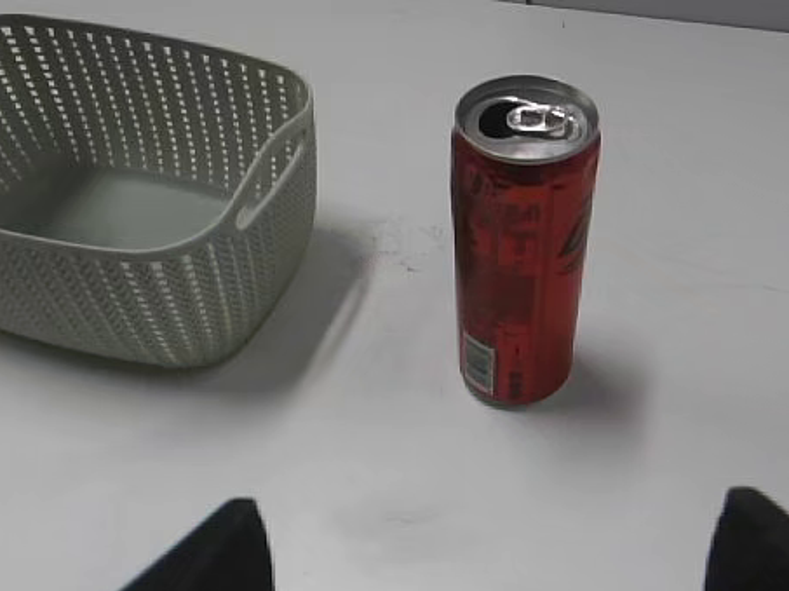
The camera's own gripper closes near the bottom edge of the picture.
### The basket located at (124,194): left or right of the hand?
A. right B. left
B

### Should the jaws be shifted right to match up with the cola can?
A. No B. Yes
B

### From this vantage point, how far off is the basket?
A. 313 mm B. 488 mm
B

### Tell me the distance from the viewpoint to the cola can.
A. 524 mm B. 316 mm
B

